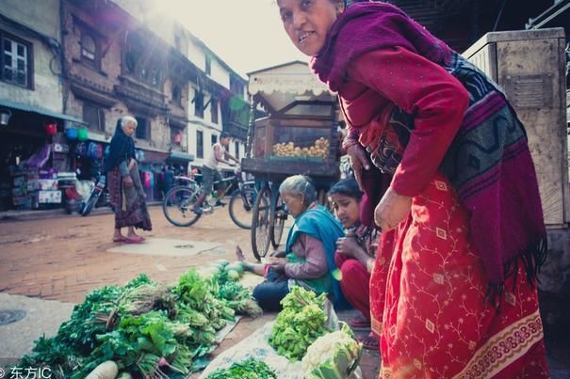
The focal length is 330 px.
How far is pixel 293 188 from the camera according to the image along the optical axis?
3312 millimetres

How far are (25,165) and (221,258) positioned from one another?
423 inches

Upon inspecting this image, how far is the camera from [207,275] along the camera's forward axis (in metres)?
3.26

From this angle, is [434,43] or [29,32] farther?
[29,32]

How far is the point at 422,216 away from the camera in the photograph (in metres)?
1.08

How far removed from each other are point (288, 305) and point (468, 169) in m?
1.76

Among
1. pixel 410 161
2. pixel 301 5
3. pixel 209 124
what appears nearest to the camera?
pixel 410 161

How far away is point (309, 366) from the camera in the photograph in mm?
1899

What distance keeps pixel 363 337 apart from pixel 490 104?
2.00 metres

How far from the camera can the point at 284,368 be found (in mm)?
2077

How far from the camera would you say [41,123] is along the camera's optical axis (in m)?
12.0

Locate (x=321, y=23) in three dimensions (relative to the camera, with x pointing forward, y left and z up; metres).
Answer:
(1.15, -0.13, 0.58)

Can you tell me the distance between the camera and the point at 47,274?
415 centimetres

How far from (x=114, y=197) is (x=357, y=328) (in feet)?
15.6

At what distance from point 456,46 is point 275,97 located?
14.7 feet

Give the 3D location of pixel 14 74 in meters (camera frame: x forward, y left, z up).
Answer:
(11.64, 9.56, 4.07)

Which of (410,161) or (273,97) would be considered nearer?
(410,161)

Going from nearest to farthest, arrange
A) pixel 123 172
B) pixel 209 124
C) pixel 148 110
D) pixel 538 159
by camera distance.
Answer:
pixel 538 159
pixel 123 172
pixel 148 110
pixel 209 124

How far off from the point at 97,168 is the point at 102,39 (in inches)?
258

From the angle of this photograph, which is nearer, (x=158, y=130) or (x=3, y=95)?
(x=3, y=95)

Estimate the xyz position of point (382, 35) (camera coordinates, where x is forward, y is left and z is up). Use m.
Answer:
(0.98, -0.29, 0.46)

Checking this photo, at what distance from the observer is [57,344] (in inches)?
80.6

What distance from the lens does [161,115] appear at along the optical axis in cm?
2034
